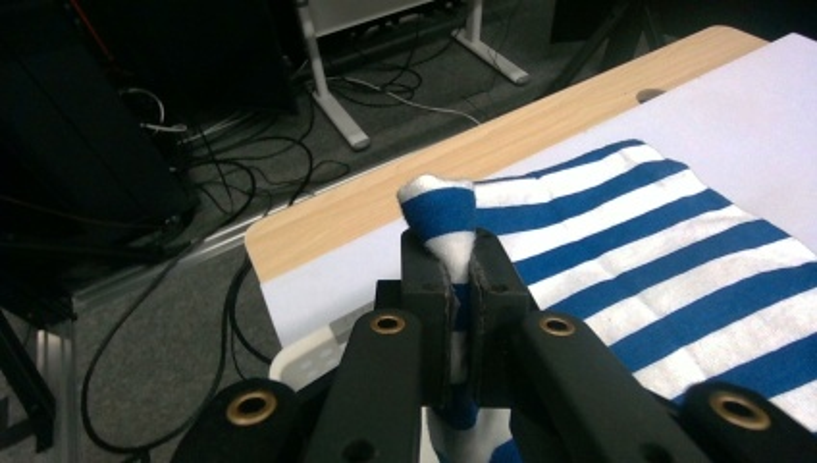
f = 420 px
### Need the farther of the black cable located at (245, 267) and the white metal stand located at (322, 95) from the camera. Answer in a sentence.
The white metal stand is further away.

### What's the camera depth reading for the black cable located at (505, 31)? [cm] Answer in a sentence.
I'd say 190.3 cm.

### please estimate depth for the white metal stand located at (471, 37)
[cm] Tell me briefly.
About 180.6 cm.

